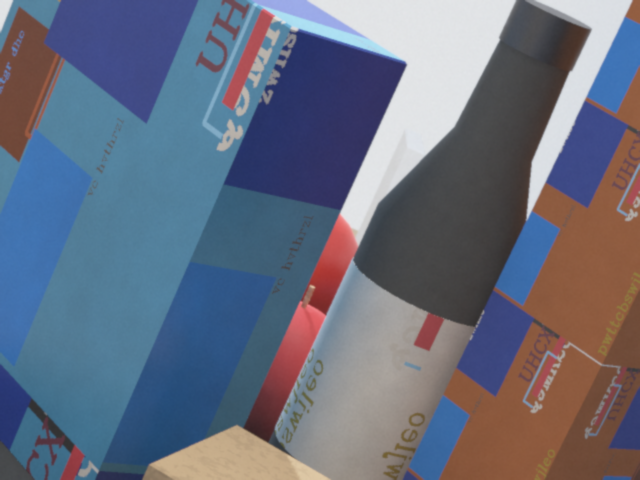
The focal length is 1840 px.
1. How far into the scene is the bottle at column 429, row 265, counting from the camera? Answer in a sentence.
As far as I can tell, the bottle at column 429, row 265 is 669mm from the camera.
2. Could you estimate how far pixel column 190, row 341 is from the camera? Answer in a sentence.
Relative to the camera, pixel column 190, row 341 sits at a depth of 648mm.
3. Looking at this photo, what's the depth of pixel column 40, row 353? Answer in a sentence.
Looking through the camera, pixel column 40, row 353 is about 687mm away.
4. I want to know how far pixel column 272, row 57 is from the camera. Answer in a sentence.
The distance between the camera and pixel column 272, row 57 comes out to 615mm.
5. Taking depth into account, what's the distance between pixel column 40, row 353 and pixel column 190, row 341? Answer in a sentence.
In the real scene, pixel column 40, row 353 and pixel column 190, row 341 are separated by 71mm, point to point.
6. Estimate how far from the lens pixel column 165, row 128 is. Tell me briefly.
The depth at pixel column 165, row 128 is 652mm.
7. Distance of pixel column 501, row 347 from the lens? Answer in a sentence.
Pixel column 501, row 347 has a depth from the camera of 668mm.
